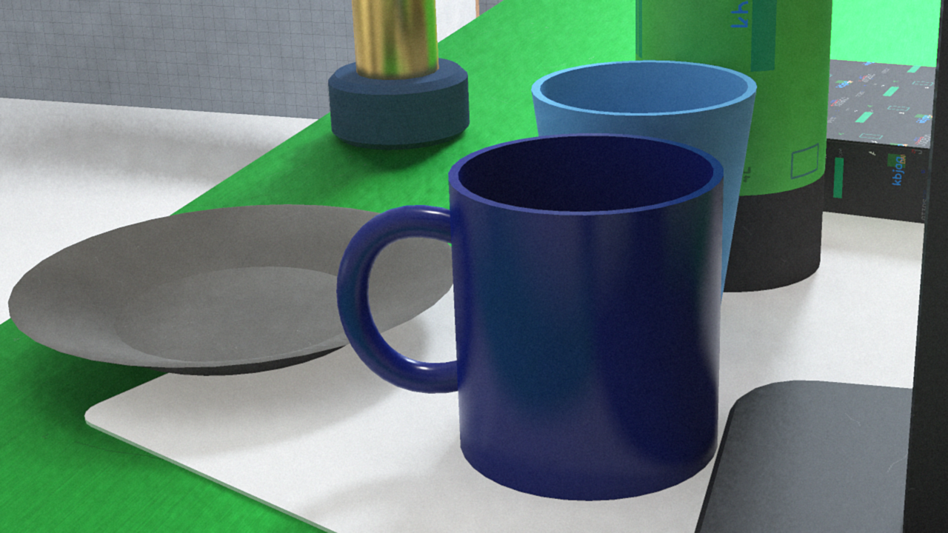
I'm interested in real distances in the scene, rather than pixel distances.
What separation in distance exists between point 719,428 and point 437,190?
0.924 ft

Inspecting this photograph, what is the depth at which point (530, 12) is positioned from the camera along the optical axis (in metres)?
1.134

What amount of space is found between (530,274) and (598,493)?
71mm

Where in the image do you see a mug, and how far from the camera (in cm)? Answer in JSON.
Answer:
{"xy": [569, 311], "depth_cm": 42.7}

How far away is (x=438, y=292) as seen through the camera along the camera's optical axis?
556 millimetres

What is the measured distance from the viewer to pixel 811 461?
0.444 metres

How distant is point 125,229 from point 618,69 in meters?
0.220

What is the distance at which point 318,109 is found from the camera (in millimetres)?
3606

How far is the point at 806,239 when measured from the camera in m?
0.600

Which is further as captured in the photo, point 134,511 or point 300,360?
point 300,360

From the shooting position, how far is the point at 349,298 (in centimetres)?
46.9

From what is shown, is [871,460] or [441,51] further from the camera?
[441,51]

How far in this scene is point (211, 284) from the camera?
61.4cm

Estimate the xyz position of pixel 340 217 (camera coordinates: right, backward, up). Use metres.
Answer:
(-0.057, -0.647, 0.021)

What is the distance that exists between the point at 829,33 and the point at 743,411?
18.0 cm

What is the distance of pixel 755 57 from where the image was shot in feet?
1.847

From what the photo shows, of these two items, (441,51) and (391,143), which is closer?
(391,143)

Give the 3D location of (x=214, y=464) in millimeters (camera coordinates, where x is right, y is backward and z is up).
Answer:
(-82, -478, -62)
